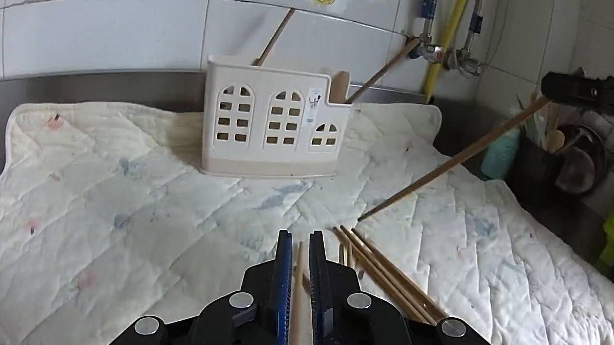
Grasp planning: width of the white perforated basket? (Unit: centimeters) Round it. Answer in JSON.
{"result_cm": 19}
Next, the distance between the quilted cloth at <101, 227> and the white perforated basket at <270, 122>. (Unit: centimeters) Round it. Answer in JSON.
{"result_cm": 23}
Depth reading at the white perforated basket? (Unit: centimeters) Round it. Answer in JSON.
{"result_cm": 37}
